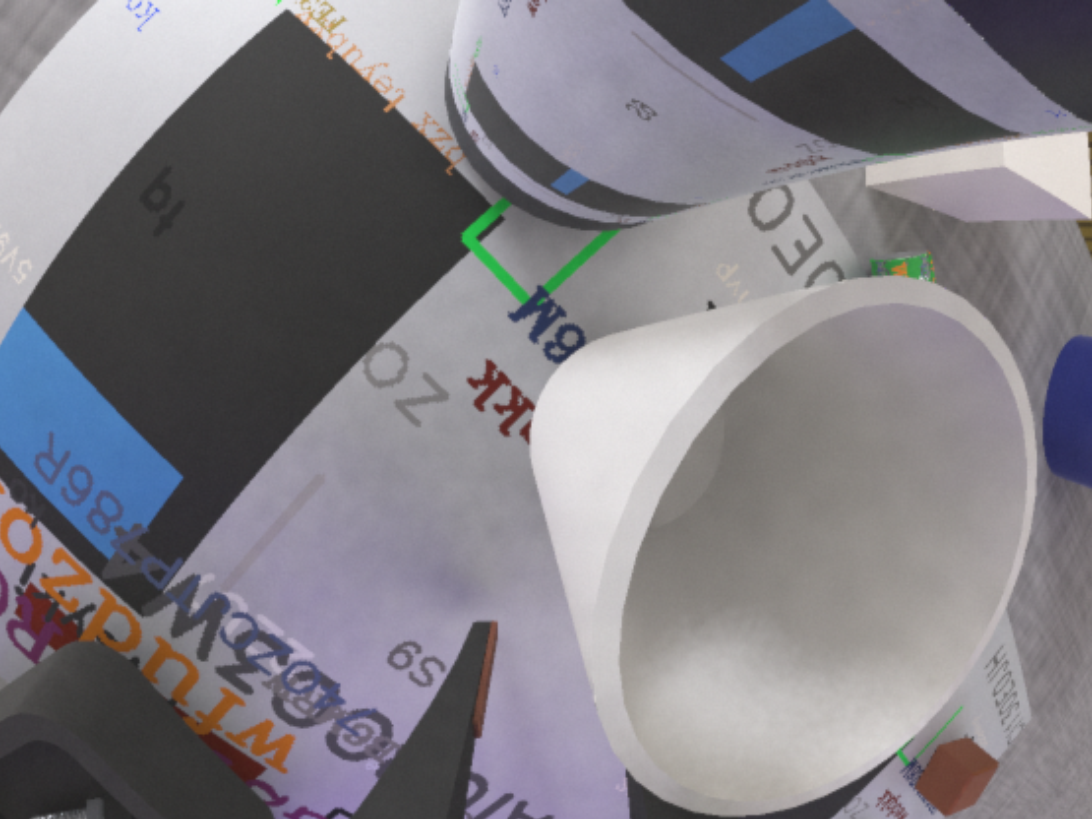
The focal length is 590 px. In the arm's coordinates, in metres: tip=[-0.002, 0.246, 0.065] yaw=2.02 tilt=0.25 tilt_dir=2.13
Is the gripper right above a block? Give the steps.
Block: at (957, 776)
Where the gripper would land: (541, 608)
Error right in the picture: about 0.198 m
Error up in the picture: about -0.117 m
Picture right, in the arm's axes = (cos(yaw), sin(yaw)) = (cos(2.02), sin(2.02)) = (-0.434, 0.901)
Picture up, in the arm's axes = (-sin(yaw), cos(yaw)) = (-0.901, -0.434)
Move = error right * picture right + error up * picture up = 0.198 * (-0.434, 0.901) + (-0.117) * (-0.901, -0.434) = (0.019, 0.229) m
New position = tip + move = (-0.002, 0.246) + (0.019, 0.229) = (0.017, 0.475) m
Length of the move = sqrt(0.019^2 + 0.229^2) = 0.230 m
Lined up (within 0.02 m)? 0.230 >= 0.02, so no
